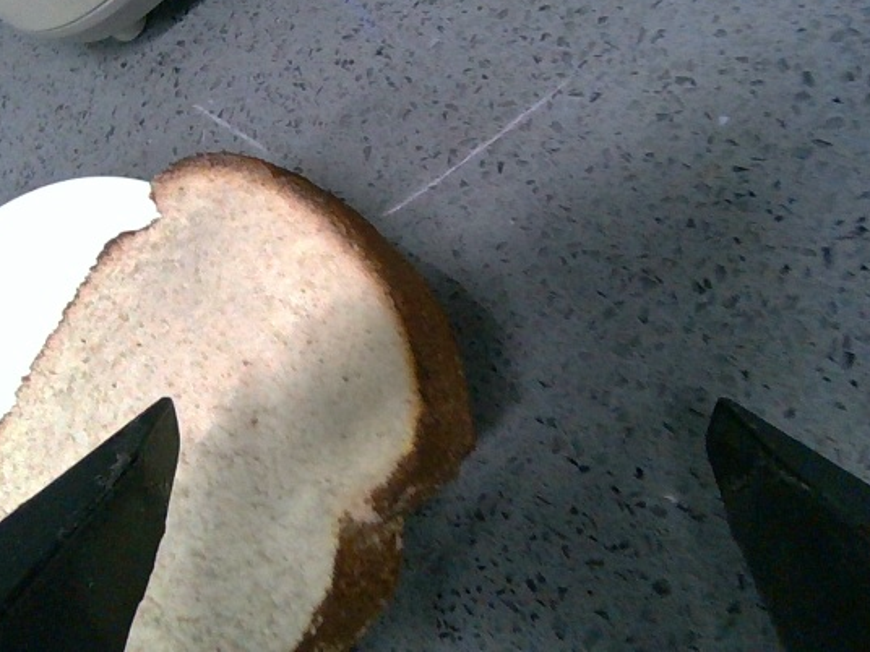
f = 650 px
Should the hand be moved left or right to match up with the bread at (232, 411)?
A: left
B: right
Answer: A
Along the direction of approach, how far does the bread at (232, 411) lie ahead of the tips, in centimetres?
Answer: 1.6 centimeters
